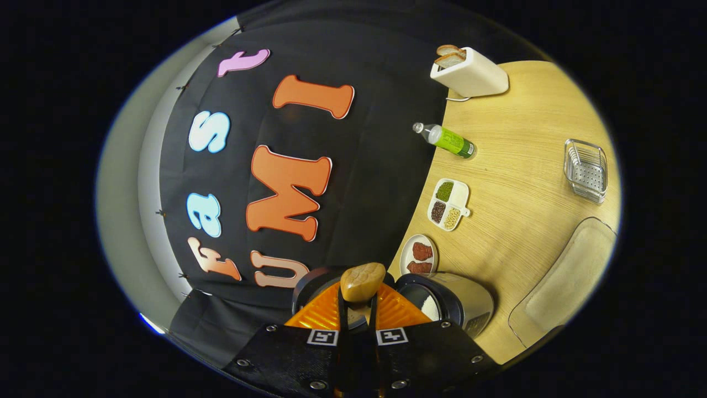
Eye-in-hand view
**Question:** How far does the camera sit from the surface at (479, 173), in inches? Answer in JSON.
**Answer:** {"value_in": 15.7}

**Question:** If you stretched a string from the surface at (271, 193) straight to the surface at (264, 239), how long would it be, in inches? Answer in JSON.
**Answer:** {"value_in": 9.3}

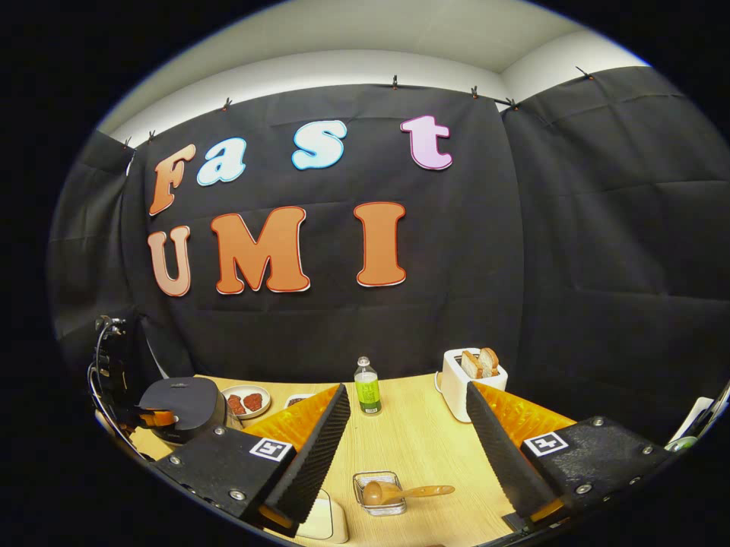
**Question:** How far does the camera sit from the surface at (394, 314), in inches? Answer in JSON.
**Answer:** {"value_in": 32.6}

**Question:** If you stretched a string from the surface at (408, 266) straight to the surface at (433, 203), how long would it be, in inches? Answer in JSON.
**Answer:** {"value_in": 10.7}

